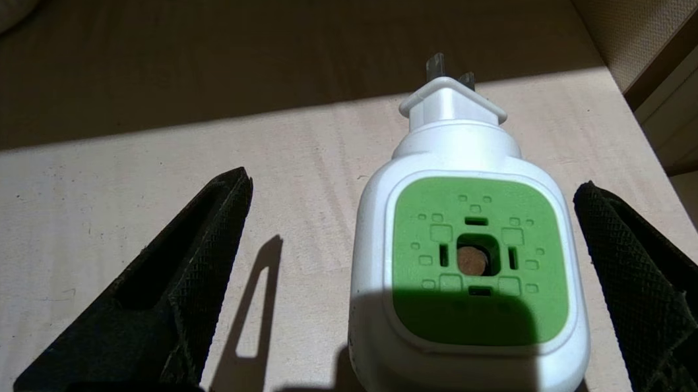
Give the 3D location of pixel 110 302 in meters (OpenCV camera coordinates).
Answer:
(-0.039, 0.018, 0.073)

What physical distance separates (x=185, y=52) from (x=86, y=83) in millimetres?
51

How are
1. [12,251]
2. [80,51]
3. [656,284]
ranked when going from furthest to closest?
[80,51], [12,251], [656,284]

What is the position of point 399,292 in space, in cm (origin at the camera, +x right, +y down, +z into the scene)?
(1.0, 2.0, 8.7)

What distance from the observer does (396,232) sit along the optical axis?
0.09m

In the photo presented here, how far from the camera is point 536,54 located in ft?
0.73

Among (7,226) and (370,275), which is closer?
(370,275)

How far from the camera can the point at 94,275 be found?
181mm

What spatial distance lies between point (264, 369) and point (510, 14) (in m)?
0.22

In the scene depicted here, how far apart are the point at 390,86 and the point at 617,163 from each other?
115 millimetres

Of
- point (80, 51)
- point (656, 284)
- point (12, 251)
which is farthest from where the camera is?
point (80, 51)

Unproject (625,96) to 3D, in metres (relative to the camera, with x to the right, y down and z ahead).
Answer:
(0.142, -0.051, 0.211)

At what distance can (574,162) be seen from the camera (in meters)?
0.19

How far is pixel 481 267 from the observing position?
9.4 cm

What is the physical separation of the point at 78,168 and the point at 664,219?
26.5 cm

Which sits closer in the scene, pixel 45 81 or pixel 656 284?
pixel 656 284

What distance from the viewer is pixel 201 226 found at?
0.300 ft

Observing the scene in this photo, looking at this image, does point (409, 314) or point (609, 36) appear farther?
point (609, 36)

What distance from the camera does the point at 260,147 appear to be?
205 mm

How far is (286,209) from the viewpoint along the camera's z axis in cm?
19.0

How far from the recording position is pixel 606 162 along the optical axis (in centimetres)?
19.3

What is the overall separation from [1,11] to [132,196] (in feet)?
0.43

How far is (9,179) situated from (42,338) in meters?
0.08
